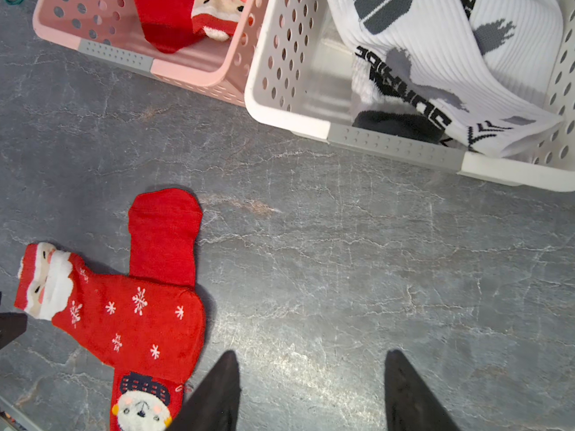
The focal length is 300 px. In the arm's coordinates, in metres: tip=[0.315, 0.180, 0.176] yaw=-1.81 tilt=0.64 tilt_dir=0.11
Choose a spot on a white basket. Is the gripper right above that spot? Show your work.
White basket: pixel (299, 75)
Spot straight below the gripper: (356, 291)
Offset right in the picture ≈ -0.046 m
Offset up in the picture ≈ 0.175 m
Picture right, in the arm's axes = (cos(yaw), sin(yaw)) = (cos(-1.81), sin(-1.81)) = (-0.237, -0.972)
Picture up, in the arm's axes = (-sin(yaw), cos(yaw)) = (0.972, -0.237)
Move = offset right · picture right + offset up · picture up = -0.046 · (-0.237, -0.972) + 0.175 · (0.972, -0.237) = (0.181, 0.003) m
Goal = tip + move = (0.315, 0.180) + (0.181, 0.003) = (0.496, 0.183) m
Length of the move = √(0.181² + 0.003²) = 0.181 m
Lined up (within 0.02 m)? 0.181 ≥ 0.02, so no
